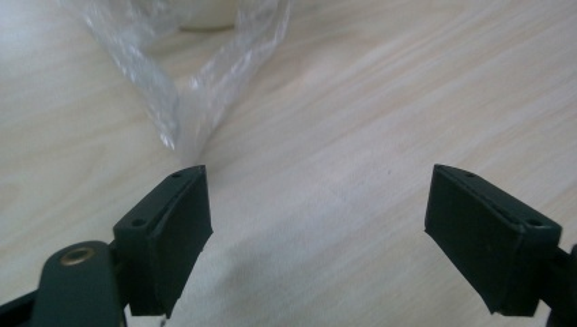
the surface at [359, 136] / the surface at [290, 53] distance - 3 inches
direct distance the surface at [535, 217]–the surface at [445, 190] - 1 inch
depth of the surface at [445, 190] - 3 inches
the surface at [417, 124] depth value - 7 inches
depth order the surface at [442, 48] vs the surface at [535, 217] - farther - the surface at [442, 48]
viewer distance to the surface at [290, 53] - 8 inches
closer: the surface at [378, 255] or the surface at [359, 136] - the surface at [378, 255]
